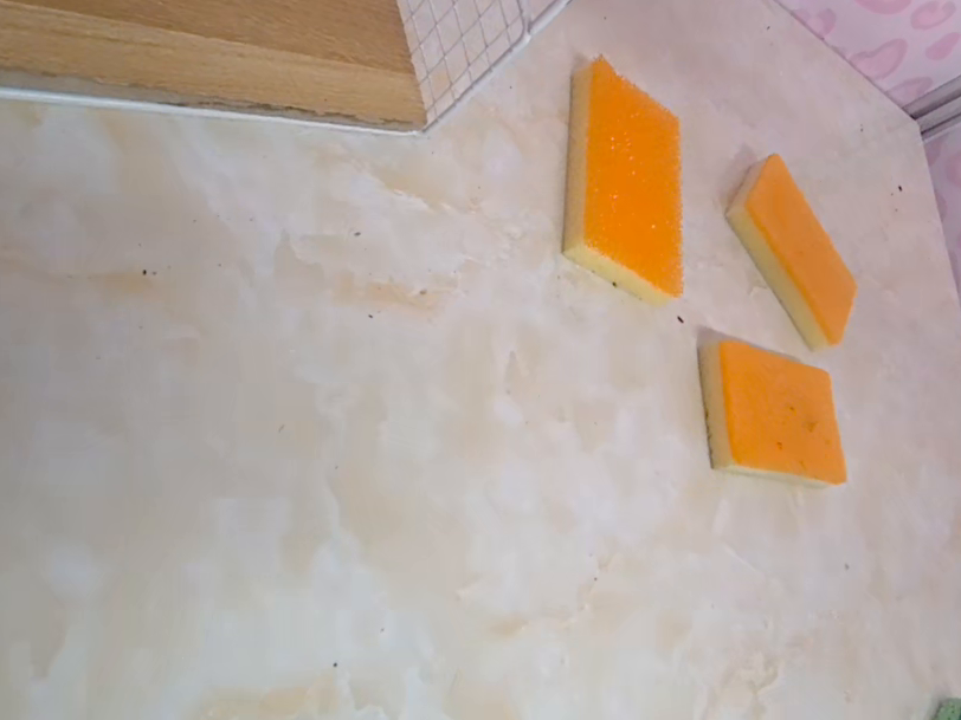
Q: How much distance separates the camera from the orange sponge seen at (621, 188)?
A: 0.419 m from the camera.
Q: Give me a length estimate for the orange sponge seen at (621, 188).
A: Roughly 0.118 m.
